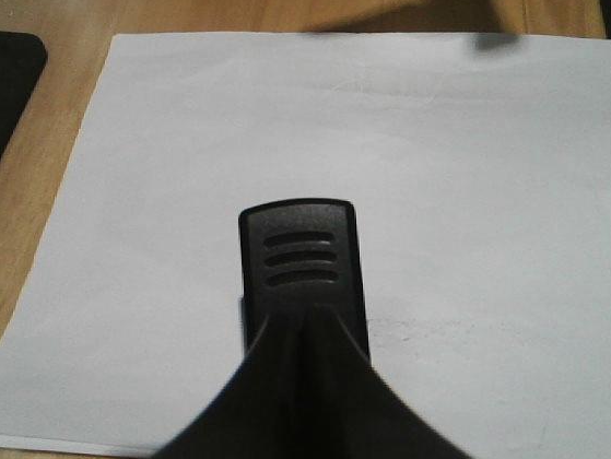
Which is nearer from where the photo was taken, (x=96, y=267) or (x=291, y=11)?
(x=96, y=267)

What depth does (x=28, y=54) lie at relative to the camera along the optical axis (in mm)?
265

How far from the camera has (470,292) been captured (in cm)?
21.6

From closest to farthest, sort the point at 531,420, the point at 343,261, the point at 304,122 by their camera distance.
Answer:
1. the point at 343,261
2. the point at 531,420
3. the point at 304,122

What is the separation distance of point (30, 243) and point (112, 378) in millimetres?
70

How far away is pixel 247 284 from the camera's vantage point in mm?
135

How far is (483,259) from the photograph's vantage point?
0.724ft

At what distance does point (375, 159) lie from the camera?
0.793ft

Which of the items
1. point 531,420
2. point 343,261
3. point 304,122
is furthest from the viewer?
point 304,122

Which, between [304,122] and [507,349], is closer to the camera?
[507,349]

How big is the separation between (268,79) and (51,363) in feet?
0.52

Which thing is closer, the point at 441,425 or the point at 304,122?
the point at 441,425

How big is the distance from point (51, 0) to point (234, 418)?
11.54 inches

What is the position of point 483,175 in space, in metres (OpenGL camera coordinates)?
(0.078, 0.024, -0.236)

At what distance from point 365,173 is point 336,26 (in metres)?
0.09

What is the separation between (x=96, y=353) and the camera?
212mm

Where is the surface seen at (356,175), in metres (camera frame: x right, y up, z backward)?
(0.023, 0.024, -0.239)

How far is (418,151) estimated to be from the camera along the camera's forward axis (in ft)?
0.80

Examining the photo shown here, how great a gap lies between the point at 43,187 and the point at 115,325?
0.07m

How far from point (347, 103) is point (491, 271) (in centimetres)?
10.2

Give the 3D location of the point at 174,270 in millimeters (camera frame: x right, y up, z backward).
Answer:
(-55, -17, -224)

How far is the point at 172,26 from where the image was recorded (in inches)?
11.06

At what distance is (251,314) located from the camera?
0.14m
